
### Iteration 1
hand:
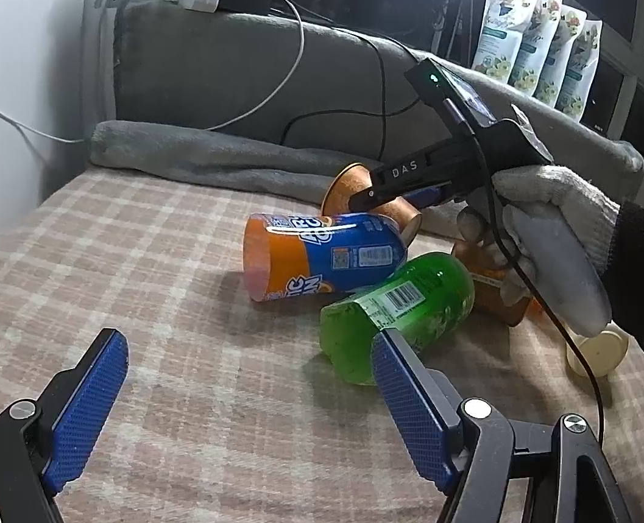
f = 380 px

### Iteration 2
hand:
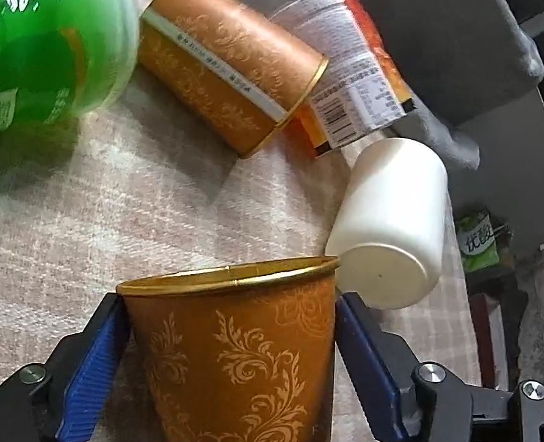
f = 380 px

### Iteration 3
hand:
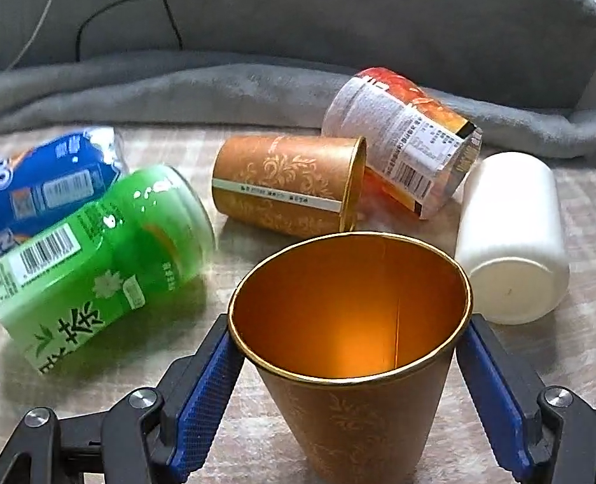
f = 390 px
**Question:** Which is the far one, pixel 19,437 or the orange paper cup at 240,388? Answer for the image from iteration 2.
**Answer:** the orange paper cup at 240,388

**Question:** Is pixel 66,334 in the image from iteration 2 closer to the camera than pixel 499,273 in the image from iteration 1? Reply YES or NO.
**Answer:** YES

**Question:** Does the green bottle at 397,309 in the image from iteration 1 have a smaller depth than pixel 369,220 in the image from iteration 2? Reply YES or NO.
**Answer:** NO

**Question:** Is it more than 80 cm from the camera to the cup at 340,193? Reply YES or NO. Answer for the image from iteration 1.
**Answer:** NO

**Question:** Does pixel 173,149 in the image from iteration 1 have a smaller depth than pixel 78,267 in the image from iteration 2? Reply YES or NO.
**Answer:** NO

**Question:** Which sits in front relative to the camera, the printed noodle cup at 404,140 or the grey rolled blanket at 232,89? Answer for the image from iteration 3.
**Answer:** the printed noodle cup

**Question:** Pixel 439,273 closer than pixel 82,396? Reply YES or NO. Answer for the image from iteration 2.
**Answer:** NO

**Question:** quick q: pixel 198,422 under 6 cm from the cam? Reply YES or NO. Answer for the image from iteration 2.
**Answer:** NO

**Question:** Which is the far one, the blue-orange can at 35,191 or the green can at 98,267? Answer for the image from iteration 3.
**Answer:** the blue-orange can

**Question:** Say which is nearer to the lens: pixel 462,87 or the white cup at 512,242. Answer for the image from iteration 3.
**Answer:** the white cup at 512,242

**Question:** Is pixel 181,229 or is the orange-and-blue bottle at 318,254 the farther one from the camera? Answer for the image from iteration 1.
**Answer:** pixel 181,229

